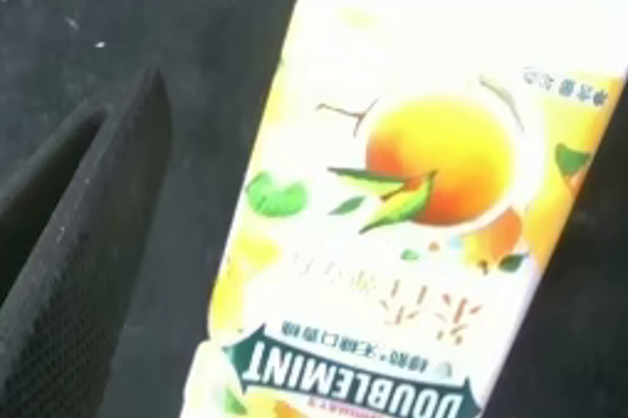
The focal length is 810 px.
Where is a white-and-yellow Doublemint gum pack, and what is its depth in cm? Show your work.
Location: (419, 270)
Opposite edges: (248, 169), (544, 268)
Apparent span = √((544 - 248)² + (268 - 169)²) = 312 px
True span ≈ 4.0 cm
Distance from the camera = focal length × true span / apparent span = 810 × 4.0 / 312 = 10.4 cm
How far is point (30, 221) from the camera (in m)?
0.095
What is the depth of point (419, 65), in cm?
9.6
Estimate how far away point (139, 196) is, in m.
0.114
